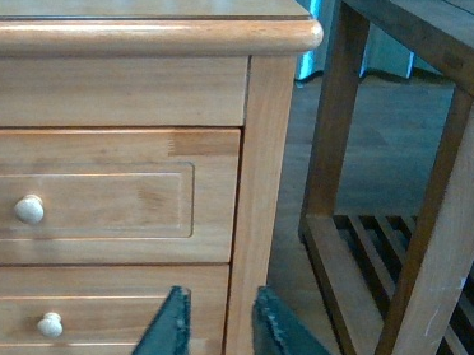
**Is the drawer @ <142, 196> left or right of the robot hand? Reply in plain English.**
Should be left.

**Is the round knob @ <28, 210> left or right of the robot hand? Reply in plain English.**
Should be left.

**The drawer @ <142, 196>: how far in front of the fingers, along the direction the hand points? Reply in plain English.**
About 31.9 cm, forward only.

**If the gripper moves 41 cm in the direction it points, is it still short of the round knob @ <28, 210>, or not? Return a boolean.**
False

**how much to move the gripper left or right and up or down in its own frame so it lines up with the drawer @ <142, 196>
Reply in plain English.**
The in-plane displacement from the gripper axis to the drawer @ <142, 196> amounts to 3.2 cm left and 17.2 cm down.

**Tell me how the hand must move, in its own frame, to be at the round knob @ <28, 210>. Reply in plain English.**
It's 13.0 cm left, 17.3 cm down and 29.7 cm forward.

